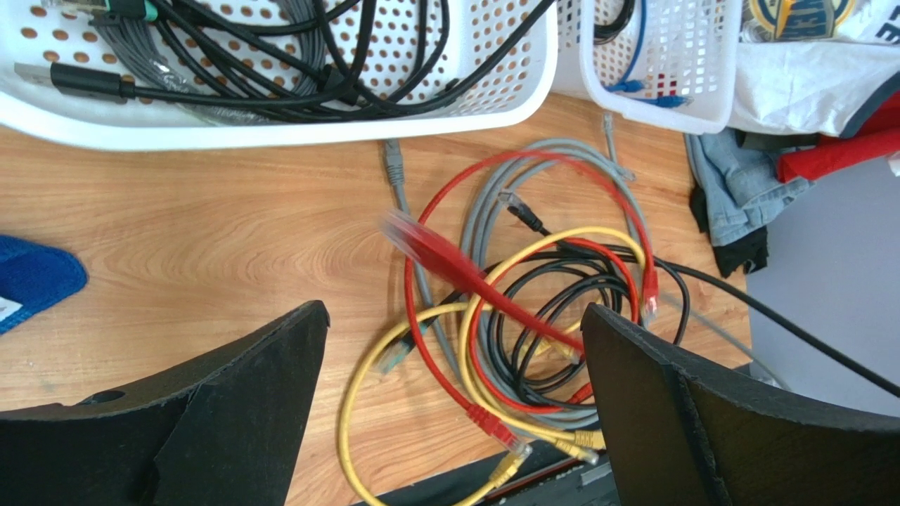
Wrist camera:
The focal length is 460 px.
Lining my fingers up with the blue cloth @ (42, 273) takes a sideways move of 0.201 meters to the left.
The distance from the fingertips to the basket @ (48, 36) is 0.254 meters.
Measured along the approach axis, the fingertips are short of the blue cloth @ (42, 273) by 0.052 meters.
